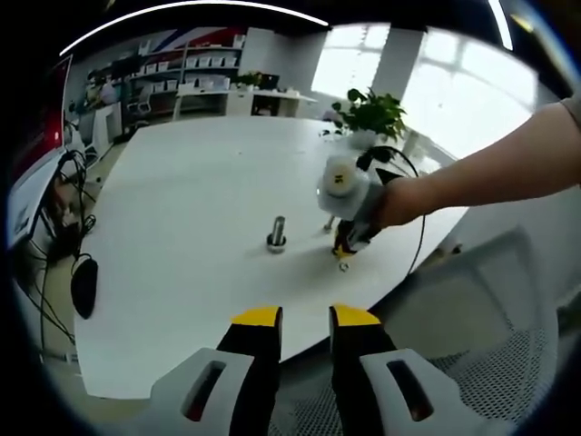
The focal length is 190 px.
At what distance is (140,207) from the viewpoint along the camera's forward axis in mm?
327

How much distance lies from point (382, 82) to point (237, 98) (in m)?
2.590

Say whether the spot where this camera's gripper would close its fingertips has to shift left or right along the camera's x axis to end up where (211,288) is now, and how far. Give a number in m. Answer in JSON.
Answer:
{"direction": "left", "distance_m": 0.137}

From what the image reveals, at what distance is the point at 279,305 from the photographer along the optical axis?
0.266 meters

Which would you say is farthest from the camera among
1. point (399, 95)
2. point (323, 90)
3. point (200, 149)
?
point (323, 90)

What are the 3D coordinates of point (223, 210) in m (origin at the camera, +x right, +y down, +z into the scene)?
(-0.171, -0.026, 0.388)

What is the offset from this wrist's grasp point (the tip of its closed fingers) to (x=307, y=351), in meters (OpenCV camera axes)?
(0.008, 0.128, 0.098)

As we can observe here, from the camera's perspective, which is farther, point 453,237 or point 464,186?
point 453,237

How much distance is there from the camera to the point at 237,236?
34.5 centimetres

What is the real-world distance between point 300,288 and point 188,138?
2.459 ft

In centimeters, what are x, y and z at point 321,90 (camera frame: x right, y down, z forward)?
(44.5, -319.6, 387.4)

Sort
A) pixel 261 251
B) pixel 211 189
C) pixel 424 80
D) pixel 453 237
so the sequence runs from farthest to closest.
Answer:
pixel 424 80 > pixel 453 237 > pixel 211 189 > pixel 261 251

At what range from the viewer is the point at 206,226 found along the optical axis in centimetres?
34.4

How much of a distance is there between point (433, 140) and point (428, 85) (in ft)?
3.070

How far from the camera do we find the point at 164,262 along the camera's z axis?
26.0 centimetres

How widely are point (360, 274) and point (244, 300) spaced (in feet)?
0.702

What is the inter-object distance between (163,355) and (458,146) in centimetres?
328.7

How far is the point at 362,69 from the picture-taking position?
2868mm

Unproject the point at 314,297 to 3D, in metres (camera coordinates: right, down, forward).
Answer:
(0.018, 0.120, 0.290)

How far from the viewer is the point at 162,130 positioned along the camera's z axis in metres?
0.698

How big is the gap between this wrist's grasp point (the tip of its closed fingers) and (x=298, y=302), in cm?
17.0

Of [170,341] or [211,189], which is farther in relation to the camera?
[211,189]

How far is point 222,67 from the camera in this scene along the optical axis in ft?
11.851

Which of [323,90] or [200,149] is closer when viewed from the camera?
[200,149]

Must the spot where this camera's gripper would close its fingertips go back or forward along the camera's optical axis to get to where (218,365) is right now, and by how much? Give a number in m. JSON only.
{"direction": "back", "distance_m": 0.071}

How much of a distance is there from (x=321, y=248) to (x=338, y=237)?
4.3cm

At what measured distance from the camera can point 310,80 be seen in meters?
3.942
